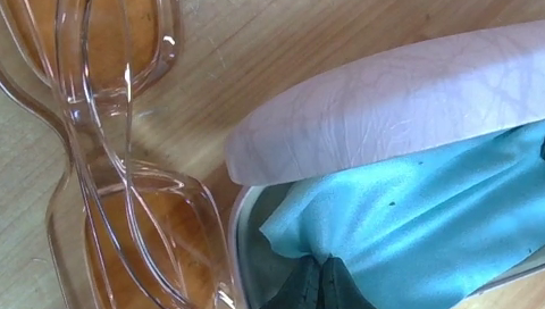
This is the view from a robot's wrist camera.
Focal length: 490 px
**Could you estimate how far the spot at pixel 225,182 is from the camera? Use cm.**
14.3 centimeters

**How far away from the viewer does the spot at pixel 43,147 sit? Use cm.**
12.6 centimeters

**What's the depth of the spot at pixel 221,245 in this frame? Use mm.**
149 millimeters

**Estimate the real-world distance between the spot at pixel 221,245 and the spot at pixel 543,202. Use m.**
0.113 meters

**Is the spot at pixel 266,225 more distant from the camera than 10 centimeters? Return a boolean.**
true

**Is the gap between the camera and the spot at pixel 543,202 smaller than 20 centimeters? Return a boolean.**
true

